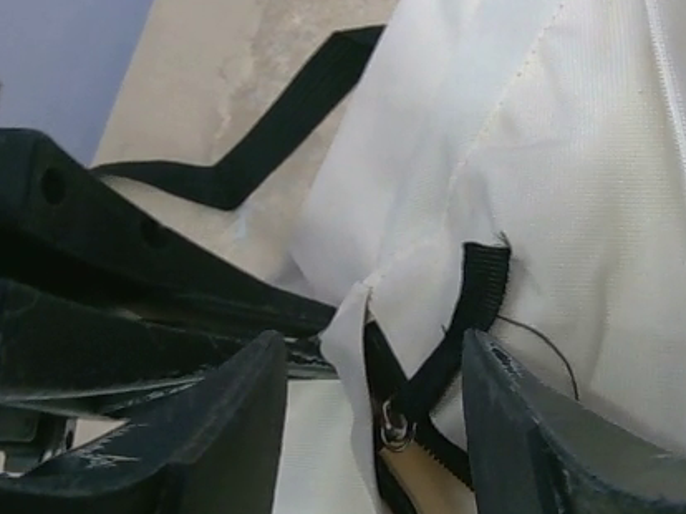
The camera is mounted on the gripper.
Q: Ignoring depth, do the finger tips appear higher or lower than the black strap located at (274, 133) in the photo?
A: lower
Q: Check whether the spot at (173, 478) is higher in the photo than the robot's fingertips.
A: no
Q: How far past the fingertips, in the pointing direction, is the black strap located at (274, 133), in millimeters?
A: 192 millimeters
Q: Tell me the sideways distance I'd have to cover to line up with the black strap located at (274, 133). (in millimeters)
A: left 53 millimeters
